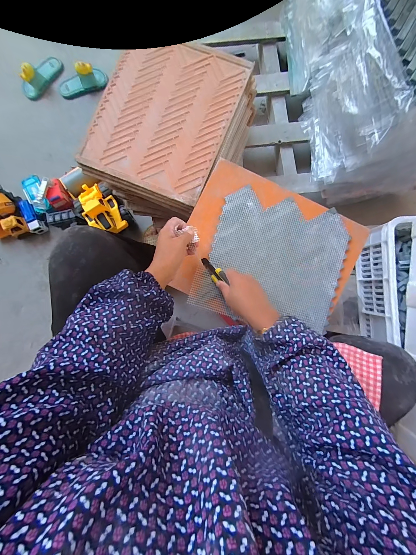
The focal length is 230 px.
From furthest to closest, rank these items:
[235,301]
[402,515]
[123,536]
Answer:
[235,301], [402,515], [123,536]

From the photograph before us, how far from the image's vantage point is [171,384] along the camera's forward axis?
0.309 metres

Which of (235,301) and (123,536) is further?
(235,301)

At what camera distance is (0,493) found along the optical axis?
0.488ft

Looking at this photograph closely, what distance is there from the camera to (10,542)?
0.128 m

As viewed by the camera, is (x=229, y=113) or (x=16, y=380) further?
(x=229, y=113)

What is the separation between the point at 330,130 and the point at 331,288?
413 millimetres

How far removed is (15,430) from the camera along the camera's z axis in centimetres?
18.9

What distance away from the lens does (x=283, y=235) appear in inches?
18.58

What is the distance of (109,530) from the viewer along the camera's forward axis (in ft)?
0.474

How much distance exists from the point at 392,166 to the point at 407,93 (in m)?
0.192

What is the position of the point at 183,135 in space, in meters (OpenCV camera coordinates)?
(-0.054, -0.309, 0.493)

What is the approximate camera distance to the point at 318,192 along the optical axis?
67.5 cm

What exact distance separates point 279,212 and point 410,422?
51.3 centimetres

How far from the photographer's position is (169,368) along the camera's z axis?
1.047ft

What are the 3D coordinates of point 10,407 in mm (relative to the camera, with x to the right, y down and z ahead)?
(-188, 123, 216)

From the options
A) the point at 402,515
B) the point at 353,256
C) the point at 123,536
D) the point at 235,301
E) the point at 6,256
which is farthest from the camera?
the point at 6,256

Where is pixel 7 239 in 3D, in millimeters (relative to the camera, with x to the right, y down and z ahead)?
(-619, -118, 699)

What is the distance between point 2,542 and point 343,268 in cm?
54.2

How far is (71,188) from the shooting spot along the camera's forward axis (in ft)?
2.210

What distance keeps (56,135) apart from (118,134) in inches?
16.94

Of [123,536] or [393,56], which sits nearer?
[123,536]

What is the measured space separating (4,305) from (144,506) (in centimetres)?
79.1
